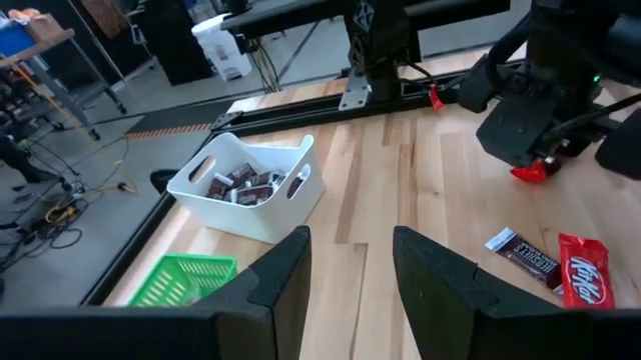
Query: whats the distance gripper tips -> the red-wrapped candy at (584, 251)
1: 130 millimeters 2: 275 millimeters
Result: 2
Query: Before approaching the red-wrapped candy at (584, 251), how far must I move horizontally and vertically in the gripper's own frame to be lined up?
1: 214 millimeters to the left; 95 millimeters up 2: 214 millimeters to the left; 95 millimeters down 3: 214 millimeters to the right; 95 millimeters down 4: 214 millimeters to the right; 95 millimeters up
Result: 3
